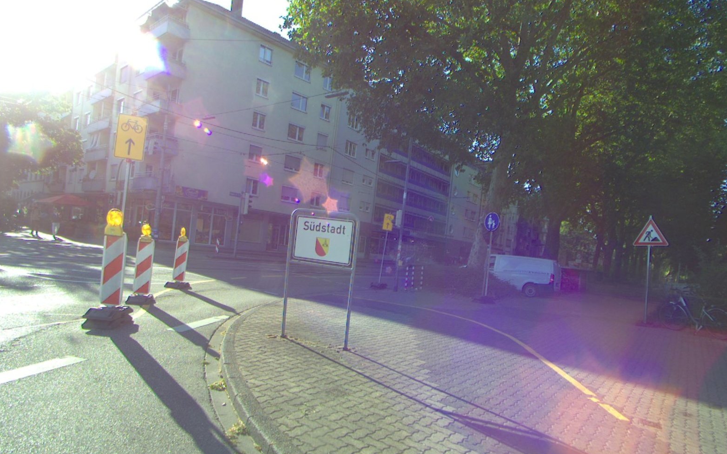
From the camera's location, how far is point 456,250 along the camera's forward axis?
7106 centimetres

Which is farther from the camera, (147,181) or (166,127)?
(147,181)

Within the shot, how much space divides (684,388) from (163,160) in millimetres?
31384

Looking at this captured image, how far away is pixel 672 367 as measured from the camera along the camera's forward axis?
25.0 ft

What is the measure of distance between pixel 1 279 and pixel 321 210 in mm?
35734

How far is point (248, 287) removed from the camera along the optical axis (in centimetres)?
1363

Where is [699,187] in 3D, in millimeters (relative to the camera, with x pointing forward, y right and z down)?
(19813, 14262, -1611)

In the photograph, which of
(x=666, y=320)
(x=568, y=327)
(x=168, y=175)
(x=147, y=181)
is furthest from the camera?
(x=147, y=181)

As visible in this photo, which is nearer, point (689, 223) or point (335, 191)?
point (689, 223)

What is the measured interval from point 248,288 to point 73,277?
170 inches

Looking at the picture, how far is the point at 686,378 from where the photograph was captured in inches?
269

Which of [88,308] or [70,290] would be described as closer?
[88,308]

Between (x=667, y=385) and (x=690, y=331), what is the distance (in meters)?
6.88

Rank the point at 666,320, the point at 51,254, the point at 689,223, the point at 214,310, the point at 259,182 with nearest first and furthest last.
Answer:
the point at 214,310 → the point at 666,320 → the point at 51,254 → the point at 689,223 → the point at 259,182

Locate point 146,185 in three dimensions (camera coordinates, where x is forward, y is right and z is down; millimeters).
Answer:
(33362, -15705, -2863)

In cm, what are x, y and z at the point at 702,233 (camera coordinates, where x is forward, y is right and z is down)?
(1889, 1379, 29)

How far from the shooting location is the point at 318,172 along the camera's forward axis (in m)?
44.4

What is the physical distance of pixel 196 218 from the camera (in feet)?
117

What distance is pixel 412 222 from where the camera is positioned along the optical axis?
63.2 meters

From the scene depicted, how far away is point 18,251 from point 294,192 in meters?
27.1

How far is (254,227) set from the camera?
4030 cm

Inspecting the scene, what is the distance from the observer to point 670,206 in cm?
1857

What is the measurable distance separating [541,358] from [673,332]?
7065 mm
